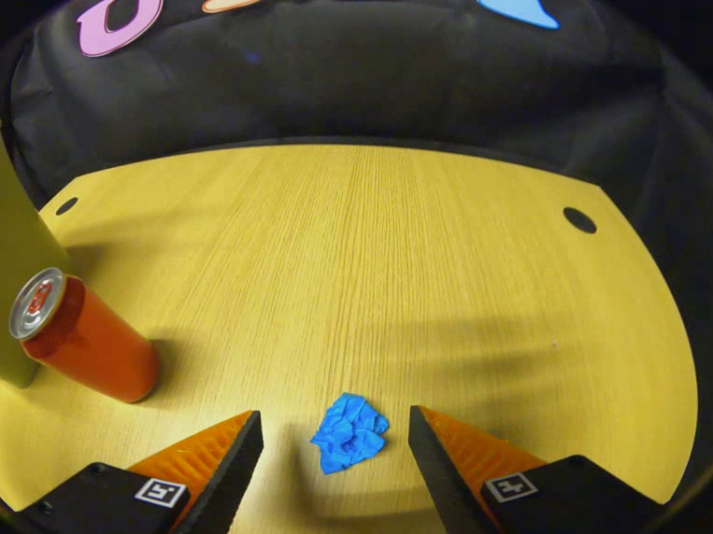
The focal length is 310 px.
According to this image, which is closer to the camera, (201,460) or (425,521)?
(201,460)

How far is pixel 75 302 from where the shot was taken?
100 millimetres

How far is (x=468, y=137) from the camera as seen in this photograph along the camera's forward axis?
50.8cm

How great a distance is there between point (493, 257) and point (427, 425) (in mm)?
183

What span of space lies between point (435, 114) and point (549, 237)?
34.2 cm

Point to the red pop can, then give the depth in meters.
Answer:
(84, 339), 0.103 meters

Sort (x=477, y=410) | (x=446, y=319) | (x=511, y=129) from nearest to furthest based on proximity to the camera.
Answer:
(x=477, y=410)
(x=446, y=319)
(x=511, y=129)

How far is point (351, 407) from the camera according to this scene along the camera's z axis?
142 millimetres

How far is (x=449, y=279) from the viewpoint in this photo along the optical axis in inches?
9.10

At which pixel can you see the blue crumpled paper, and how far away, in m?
[349,432], 0.134 m

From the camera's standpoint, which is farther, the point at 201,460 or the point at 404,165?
the point at 404,165

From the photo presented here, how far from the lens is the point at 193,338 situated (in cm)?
18.7

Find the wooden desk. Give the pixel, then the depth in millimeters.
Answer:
(374, 274), 232 millimeters

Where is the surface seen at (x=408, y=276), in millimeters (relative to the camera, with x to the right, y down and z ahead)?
(40, 7, 231)

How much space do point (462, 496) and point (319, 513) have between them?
9.9cm

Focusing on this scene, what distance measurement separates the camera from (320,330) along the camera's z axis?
0.197 m

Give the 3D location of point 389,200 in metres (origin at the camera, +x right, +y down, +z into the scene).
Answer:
(0.034, -0.077, 0.305)

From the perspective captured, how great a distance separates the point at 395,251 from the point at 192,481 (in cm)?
22.4

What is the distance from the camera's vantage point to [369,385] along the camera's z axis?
0.170m

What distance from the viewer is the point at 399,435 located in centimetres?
14.8
